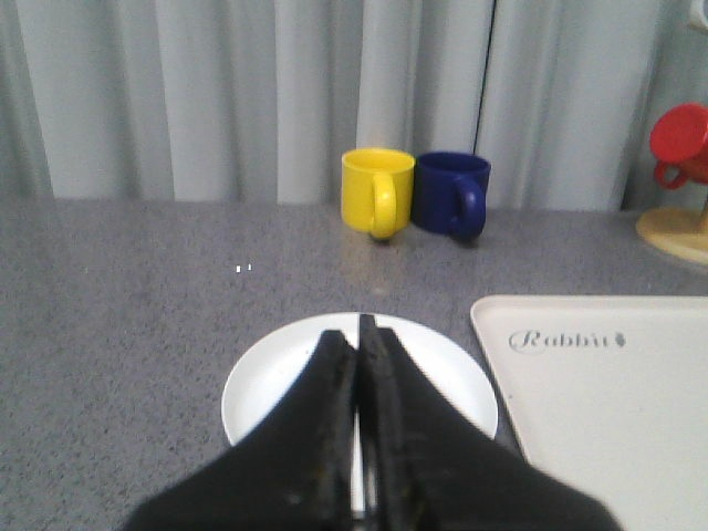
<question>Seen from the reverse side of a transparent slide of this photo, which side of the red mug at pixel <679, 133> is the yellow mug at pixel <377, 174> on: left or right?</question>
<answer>right</answer>
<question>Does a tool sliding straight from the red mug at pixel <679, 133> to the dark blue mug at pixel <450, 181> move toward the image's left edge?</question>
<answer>yes</answer>
